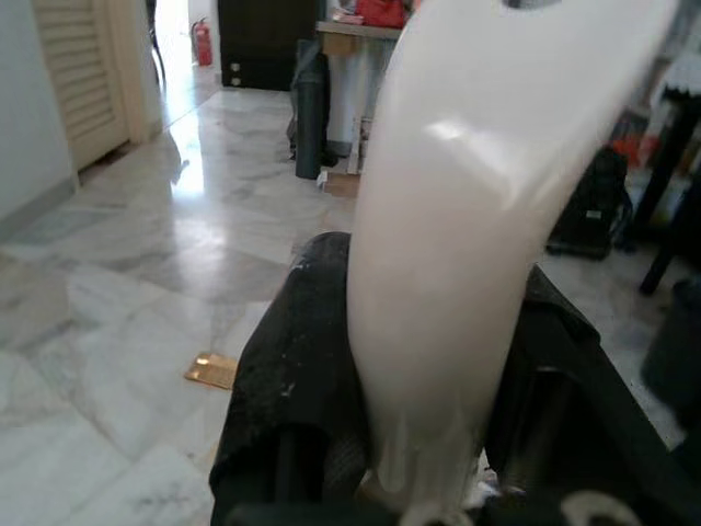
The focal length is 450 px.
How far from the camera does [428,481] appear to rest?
73mm

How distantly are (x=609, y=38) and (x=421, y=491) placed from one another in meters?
0.081

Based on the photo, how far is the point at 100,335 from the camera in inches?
45.34

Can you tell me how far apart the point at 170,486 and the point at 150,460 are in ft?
0.233

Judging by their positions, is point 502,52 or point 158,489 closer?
point 502,52

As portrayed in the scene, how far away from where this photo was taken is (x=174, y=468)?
866 mm

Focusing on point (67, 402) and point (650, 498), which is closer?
point (650, 498)

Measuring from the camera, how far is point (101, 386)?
39.84 inches

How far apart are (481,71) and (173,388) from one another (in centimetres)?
109.0

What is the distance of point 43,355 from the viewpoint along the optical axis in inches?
42.30

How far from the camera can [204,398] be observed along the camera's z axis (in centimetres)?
100.7

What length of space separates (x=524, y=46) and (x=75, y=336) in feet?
4.316

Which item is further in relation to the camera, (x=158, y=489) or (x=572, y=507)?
(x=158, y=489)

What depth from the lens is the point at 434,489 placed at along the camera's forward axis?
7.4 cm

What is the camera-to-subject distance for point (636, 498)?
0.078m

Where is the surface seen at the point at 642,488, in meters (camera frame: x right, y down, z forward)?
(0.051, 0.040, 0.078)

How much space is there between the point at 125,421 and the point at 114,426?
22mm

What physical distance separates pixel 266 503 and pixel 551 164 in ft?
0.265

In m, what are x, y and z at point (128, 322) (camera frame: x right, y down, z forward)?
(-0.602, 0.175, 1.203)

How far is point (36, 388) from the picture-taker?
0.991 m

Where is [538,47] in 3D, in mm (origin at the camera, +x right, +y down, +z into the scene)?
(32, -36, 77)
